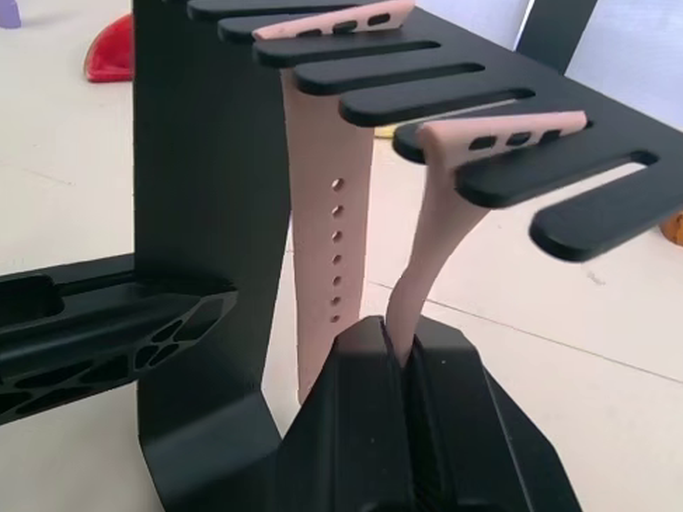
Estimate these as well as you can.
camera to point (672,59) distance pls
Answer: The camera is 70.7 centimeters from point (672,59).
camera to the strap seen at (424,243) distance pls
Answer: The camera is 7.1 centimeters from the strap seen at (424,243).
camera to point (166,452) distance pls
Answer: The camera is 19.8 centimeters from point (166,452).
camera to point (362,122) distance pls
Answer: The camera is 6.9 centimeters from point (362,122).
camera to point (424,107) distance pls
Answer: The camera is 7.0 centimeters from point (424,107).
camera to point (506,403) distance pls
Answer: The camera is 7.0 centimeters from point (506,403).
